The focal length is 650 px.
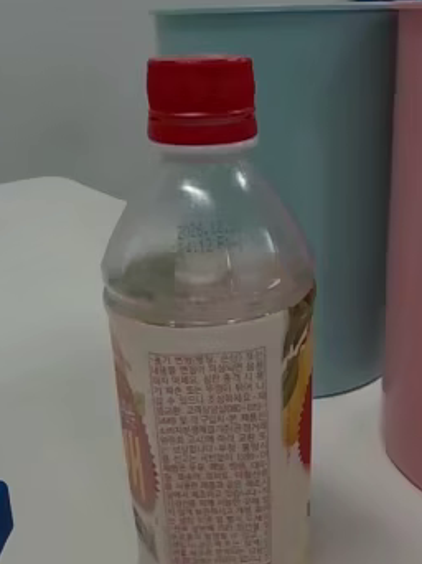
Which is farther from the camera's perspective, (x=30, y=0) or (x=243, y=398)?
(x=30, y=0)

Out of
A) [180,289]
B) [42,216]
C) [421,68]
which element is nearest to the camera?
[180,289]

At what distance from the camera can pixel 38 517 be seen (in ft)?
1.023

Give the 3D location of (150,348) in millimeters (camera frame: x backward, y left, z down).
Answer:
(-186, 17, 19)

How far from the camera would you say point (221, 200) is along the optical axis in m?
0.180

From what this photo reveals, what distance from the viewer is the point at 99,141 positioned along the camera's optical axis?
1592 mm

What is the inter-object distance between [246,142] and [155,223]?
34 mm

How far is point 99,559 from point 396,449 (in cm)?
15.6

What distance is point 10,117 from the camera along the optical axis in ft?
4.787

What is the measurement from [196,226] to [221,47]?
0.575 feet

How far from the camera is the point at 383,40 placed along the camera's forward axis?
31.6 cm

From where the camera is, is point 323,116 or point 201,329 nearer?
point 201,329

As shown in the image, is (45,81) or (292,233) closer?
(292,233)

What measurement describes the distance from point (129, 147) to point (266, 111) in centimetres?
136.0

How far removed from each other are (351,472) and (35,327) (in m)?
0.281

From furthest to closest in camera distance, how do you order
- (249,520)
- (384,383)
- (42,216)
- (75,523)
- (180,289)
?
(42,216)
(384,383)
(75,523)
(249,520)
(180,289)

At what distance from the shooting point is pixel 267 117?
32.6cm

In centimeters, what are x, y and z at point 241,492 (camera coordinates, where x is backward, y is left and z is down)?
(-20.4, -1.0, 6.7)

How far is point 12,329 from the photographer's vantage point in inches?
19.90

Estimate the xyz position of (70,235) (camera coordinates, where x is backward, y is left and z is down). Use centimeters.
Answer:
(-71.4, 15.2, -5.0)

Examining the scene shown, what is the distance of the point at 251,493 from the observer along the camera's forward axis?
0.204 metres

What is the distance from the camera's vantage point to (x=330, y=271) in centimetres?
35.9

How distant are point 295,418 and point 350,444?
158mm
